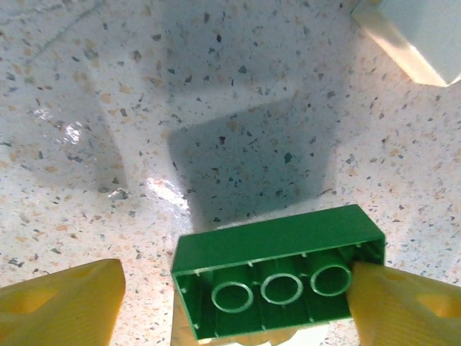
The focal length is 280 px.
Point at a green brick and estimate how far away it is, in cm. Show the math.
Location: (260, 277)
Opposite edges: (179, 292), (384, 255)
Apparent size = sqrt((384 - 179)**2 + (292 - 255)**2) = 208 px
Physical size ~ 6.3 cm
Distance from the camera = focal length * physical size / apparent size = 280 * 6.3 / 208 = 8.5 cm
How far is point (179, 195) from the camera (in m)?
0.115
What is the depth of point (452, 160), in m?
0.124
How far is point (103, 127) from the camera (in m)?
0.100
